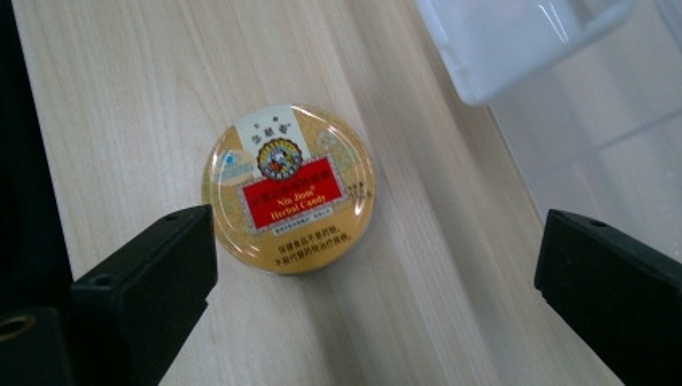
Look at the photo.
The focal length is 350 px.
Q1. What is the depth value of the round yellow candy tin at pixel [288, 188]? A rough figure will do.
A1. Approximately 14 cm.

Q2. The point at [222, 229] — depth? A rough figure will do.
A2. Approximately 14 cm.

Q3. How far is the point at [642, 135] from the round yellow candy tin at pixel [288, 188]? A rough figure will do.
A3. Approximately 18 cm.

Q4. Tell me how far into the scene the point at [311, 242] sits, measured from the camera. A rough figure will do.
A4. Approximately 14 cm.

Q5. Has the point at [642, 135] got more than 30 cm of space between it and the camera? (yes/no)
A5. No.

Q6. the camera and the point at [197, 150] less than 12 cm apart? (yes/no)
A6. No.

